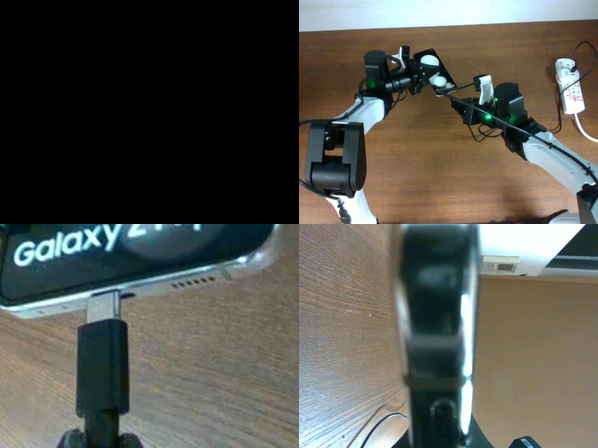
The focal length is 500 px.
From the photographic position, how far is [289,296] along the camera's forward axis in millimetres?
271

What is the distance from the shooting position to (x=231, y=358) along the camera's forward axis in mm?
283

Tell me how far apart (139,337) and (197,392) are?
0.205 feet

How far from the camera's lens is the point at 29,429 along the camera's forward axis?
0.38 m

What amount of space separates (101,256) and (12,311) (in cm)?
2.8

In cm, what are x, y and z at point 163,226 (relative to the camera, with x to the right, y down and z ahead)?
(0.3, -2.3, 10.3)

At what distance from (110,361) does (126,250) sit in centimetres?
2.5

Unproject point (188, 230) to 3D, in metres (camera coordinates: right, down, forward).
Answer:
(0.008, -0.021, 0.100)

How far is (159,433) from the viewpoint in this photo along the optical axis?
30.0 centimetres

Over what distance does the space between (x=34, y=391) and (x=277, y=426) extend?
0.20 metres

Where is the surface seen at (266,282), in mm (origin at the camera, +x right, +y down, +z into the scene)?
(65, -31, 282)

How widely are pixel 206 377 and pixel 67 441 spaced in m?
0.21

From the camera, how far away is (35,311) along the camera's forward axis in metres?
0.12

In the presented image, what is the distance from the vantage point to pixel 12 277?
0.389ft

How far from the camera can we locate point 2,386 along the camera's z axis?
0.42 metres

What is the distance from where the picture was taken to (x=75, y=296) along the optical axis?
4.29 inches

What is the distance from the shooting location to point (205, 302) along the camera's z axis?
12.05 inches
